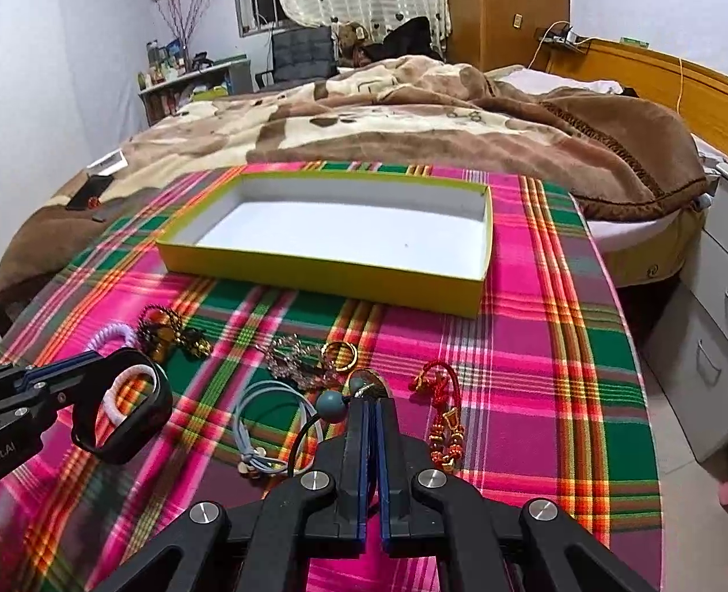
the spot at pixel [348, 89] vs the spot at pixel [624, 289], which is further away The spot at pixel [348, 89]
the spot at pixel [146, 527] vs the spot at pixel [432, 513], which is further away The spot at pixel [146, 527]
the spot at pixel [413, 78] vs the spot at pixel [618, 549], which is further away The spot at pixel [413, 78]
